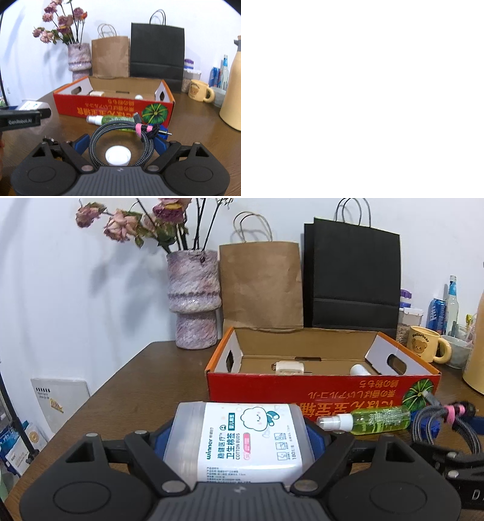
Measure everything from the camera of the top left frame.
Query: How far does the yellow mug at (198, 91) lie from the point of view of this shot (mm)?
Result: 396 millimetres
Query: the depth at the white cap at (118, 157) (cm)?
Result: 16.8 centimetres
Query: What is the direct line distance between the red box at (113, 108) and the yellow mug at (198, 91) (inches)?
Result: 15.3 inches
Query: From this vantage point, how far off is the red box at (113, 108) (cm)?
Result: 26.1 centimetres
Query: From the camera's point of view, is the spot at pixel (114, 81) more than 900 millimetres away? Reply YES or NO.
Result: NO
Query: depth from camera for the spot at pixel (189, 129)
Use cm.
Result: 24.9 centimetres
